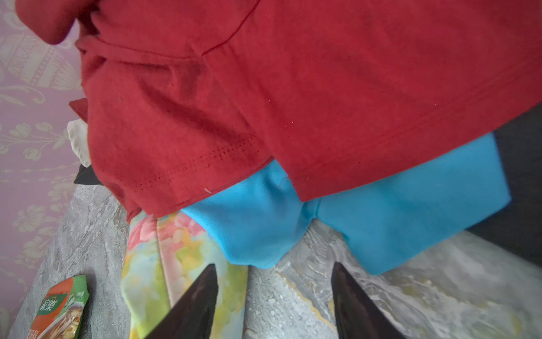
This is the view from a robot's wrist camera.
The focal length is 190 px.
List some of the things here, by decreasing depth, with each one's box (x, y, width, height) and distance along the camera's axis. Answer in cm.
1. white cloth: [67, 119, 24, 48], 28.3 cm
2. orange green snack packet: [27, 275, 62, 64], 26.2 cm
3. black cloth: [74, 164, 29, 21], 25.8 cm
4. red cloth: [17, 0, 525, 216], 12.8 cm
5. blue cloth: [182, 134, 328, 140], 12.3 cm
6. colorful floral cloth: [121, 211, 127, 128], 12.2 cm

